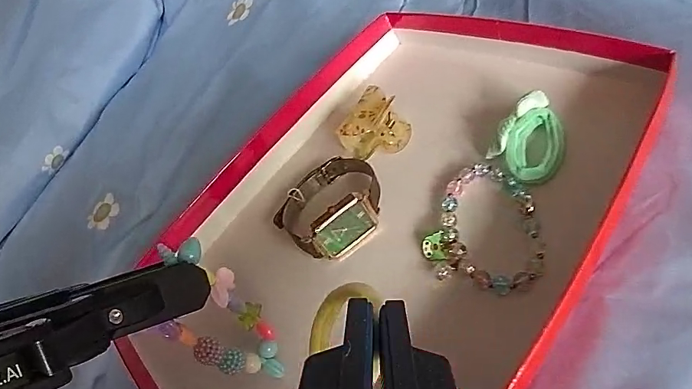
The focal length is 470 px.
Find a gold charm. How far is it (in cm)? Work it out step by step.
Pixel: (369, 129)
Endpoints: (351, 111), (403, 148)
Size in pixels = √((403 − 351)² + (148 − 111)²) = 64 px
Physical size ≈ 3.6 cm
Depth = focal length × physical size ÷ size in pixels = 470 × 3.6 ÷ 64 = 26.4 cm
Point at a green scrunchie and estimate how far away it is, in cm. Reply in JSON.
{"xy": [532, 116], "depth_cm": 22.9}
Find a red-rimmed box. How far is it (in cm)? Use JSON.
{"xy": [450, 73], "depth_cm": 29.7}
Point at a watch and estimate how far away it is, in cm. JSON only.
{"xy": [349, 222], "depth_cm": 23.2}
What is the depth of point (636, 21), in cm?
23.8
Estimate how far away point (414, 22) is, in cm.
31.9
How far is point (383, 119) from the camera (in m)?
0.26
